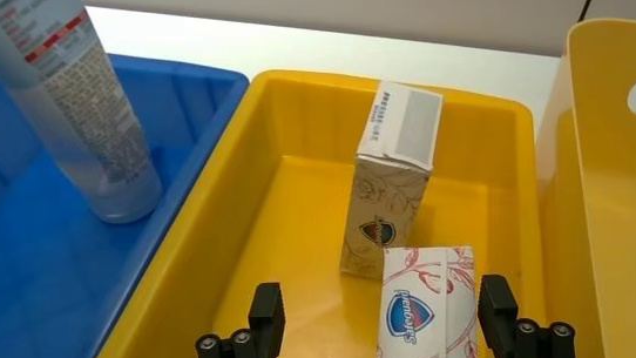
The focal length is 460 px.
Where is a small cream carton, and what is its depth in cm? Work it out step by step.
Location: (398, 143)
Opposite edges: (355, 174), (424, 190)
Apparent size = sqrt((424 - 355)**2 + (190 - 174)**2) = 71 px
Actual size ~ 3.2 cm
Distance from the camera = focal length * actual size / apparent size = 460 * 3.2 / 71 = 20.7 cm
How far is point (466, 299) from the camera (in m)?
0.165
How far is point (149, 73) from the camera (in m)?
0.297
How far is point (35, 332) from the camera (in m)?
0.253
